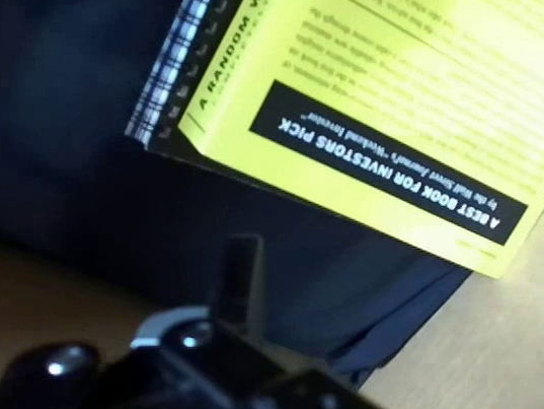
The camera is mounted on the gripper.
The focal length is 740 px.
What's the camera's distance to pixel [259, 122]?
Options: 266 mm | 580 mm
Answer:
266 mm
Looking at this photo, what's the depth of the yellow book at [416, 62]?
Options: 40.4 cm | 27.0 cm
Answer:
27.0 cm
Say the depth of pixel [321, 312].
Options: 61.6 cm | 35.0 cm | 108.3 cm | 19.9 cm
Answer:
35.0 cm
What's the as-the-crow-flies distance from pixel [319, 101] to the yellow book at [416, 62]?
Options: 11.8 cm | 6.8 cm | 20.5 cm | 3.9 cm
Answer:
3.9 cm
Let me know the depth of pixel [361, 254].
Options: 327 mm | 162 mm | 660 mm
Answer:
327 mm
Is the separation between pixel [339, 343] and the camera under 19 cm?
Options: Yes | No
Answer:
No
